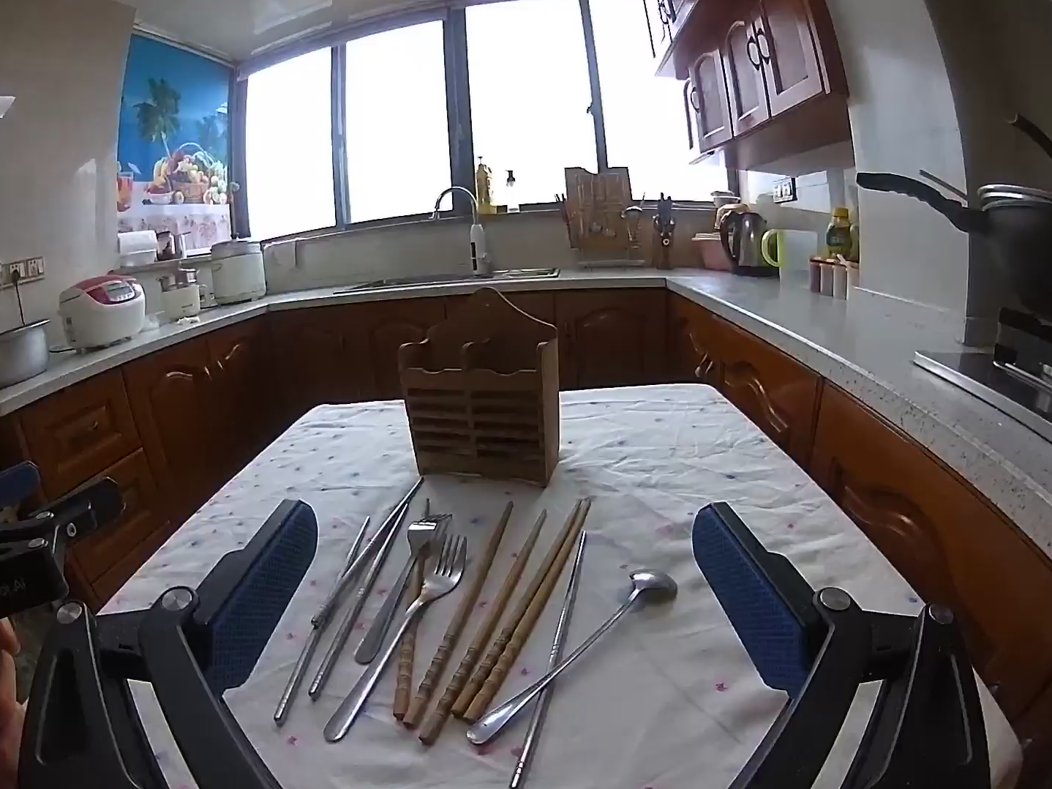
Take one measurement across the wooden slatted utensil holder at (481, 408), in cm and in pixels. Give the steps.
Actual size ~ 19.0 cm
Edges: (478, 290), (478, 476)
Size in the image = 476 - 290 = 186 px
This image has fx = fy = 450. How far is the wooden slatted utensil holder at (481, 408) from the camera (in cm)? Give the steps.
Depth = focal length * actual size / size in the image = 450 * 19.0 / 186 = 46.0 cm
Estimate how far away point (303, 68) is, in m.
1.901
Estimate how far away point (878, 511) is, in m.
0.323
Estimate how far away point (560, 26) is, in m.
1.715
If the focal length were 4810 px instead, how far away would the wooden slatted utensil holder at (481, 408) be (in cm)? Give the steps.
Depth = focal length * actual size / size in the image = 4810 * 19.0 / 186 = 491.3 cm
